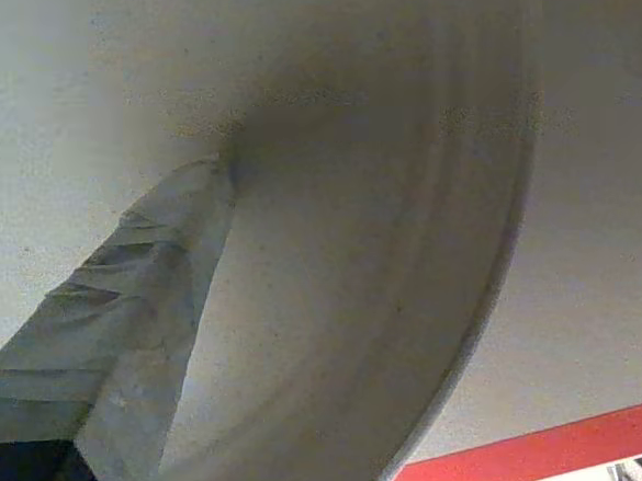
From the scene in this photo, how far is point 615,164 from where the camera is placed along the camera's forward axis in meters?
0.139

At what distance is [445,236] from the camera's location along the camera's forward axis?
0.126m

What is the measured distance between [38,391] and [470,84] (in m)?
0.084

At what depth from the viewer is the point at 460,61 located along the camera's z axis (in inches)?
5.01

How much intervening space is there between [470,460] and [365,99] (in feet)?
0.244

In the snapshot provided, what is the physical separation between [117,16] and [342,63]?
0.043 meters

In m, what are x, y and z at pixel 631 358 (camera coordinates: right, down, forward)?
(0.063, 0.024, 0.137)

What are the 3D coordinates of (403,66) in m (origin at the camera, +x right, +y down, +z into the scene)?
(0.016, -0.033, 0.133)

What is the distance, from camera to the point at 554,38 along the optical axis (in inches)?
5.48

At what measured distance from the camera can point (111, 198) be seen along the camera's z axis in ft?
0.462

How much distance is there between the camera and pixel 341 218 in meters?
0.136

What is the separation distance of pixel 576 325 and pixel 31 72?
11.7 centimetres

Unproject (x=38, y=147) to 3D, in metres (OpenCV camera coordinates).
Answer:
(-0.051, -0.017, 0.141)

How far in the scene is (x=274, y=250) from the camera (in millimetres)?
139

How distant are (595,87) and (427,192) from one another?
0.144 feet

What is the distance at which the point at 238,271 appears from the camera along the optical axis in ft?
0.459

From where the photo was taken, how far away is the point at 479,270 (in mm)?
118

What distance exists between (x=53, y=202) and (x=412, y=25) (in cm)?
7.4
